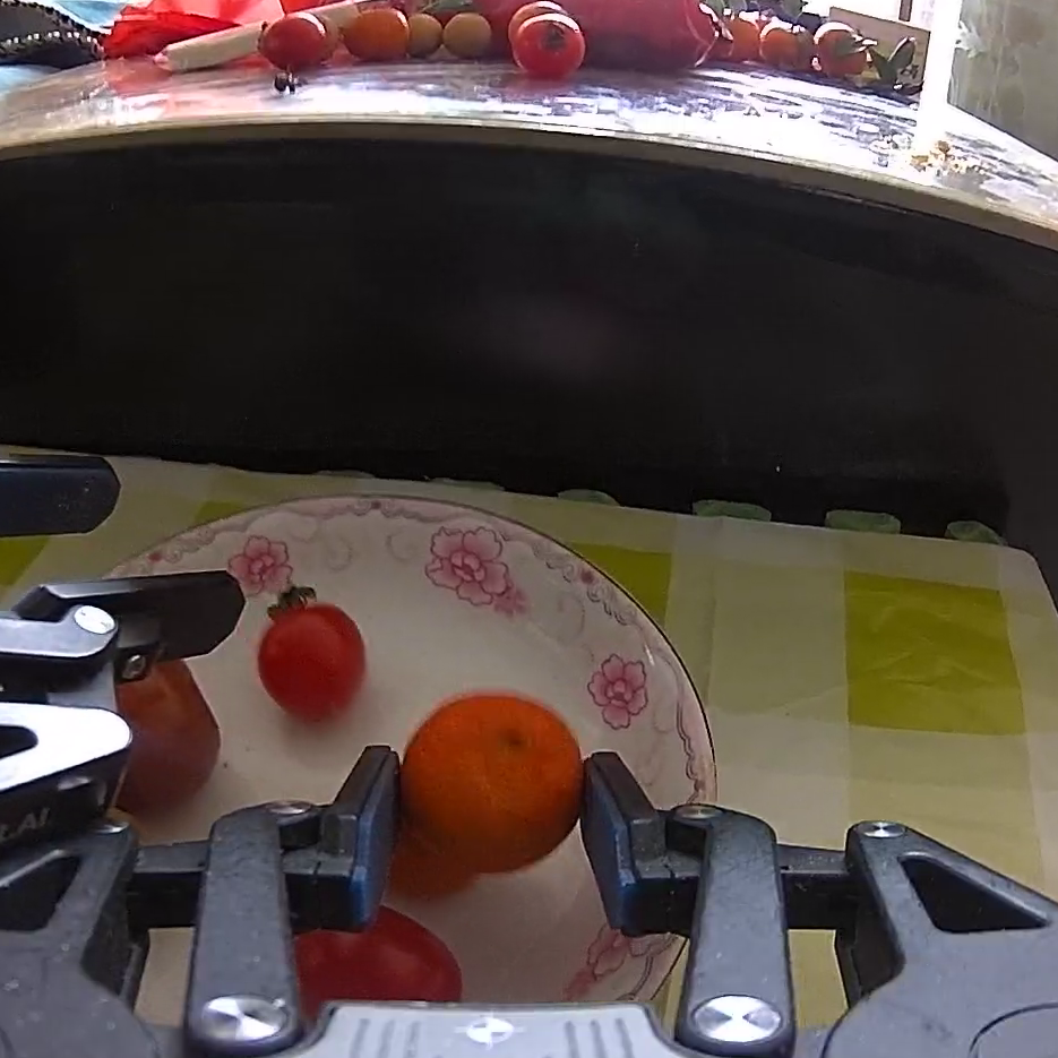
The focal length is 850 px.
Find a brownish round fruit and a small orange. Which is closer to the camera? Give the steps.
Brownish round fruit: at (464, 34), depth ≈ 36.4 cm
Small orange: at (489, 780), depth ≈ 13.0 cm
Comparison: 13.0 < 36.4
Answer: small orange
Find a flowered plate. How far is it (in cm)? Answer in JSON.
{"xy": [457, 601], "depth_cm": 23.8}
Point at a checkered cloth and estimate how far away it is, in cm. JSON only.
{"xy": [866, 673], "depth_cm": 22.5}
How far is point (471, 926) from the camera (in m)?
0.174
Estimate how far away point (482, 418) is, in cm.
27.9
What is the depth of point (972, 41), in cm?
184.3
